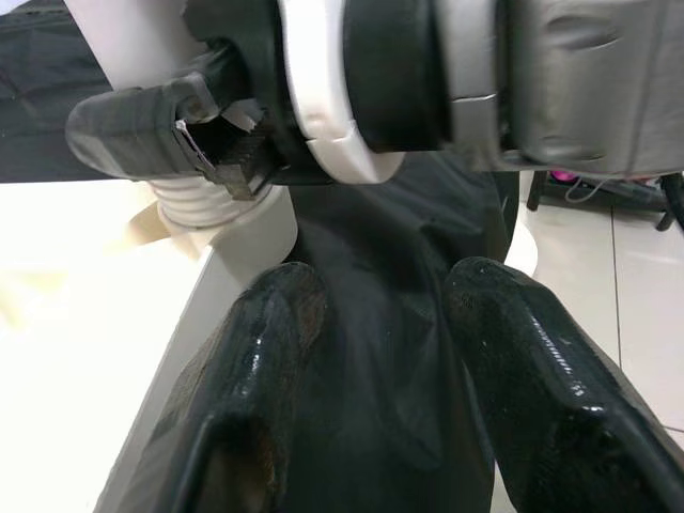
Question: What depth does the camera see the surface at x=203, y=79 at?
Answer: ~8.8 centimetres

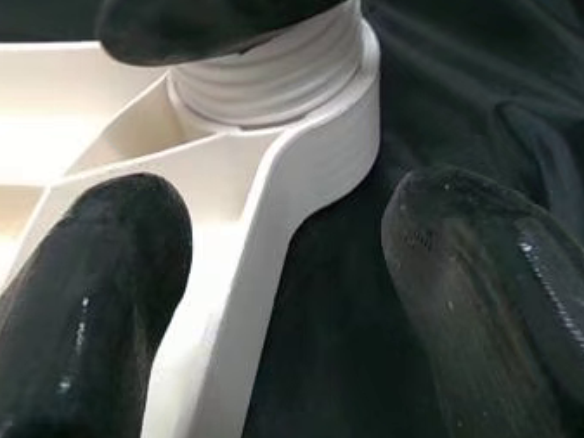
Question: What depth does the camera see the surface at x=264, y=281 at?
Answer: ~15.5 centimetres

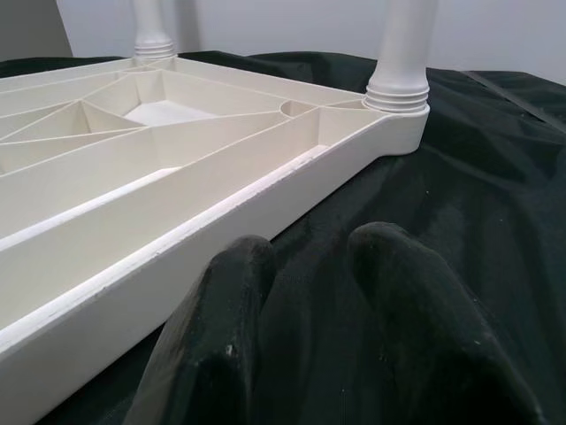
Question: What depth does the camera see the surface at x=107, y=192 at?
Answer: ~20.8 centimetres

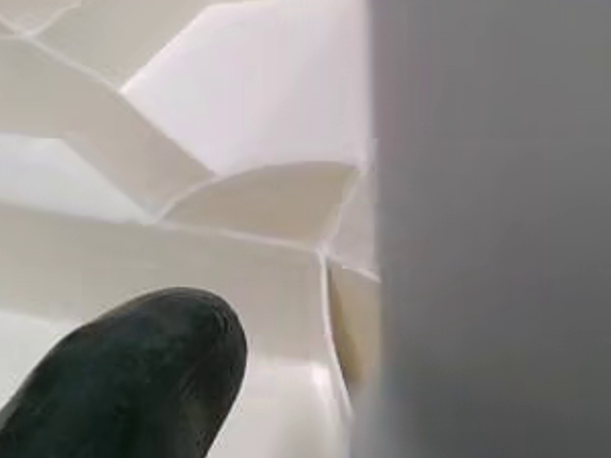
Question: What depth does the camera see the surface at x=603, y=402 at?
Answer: ~6.8 centimetres

